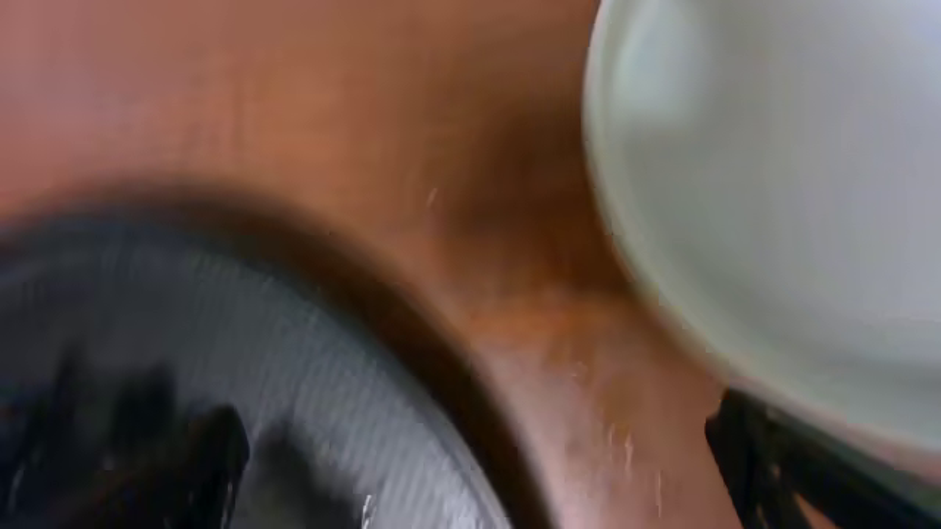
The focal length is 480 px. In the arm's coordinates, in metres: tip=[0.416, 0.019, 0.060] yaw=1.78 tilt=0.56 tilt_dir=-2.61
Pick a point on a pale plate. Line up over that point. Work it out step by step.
Pale plate: pixel (778, 191)
Going straight down, the gripper lands at: (506, 385)
Offset right in the image ≈ 0.085 m
Offset up in the image ≈ 0.063 m
Image right, in the arm's axes = (cos(yaw), sin(yaw)) = (cos(1.78), sin(1.78)) = (-0.208, 0.978)
Image up, in the arm's axes = (-sin(yaw), cos(yaw)) = (-0.978, -0.208)
Move = offset right * image right + offset up * image up = 0.085 * (-0.208, 0.978) + 0.063 * (-0.978, -0.208) = (-0.079, 0.070) m
Target = tip + move = (0.416, 0.019) + (-0.079, 0.070) = (0.337, 0.089) m
Distance to move = sqrt((-0.079)^2 + 0.070^2) = 0.106 m
Lined up before moving (within 0.02 m)? 0.106 >= 0.02, so no
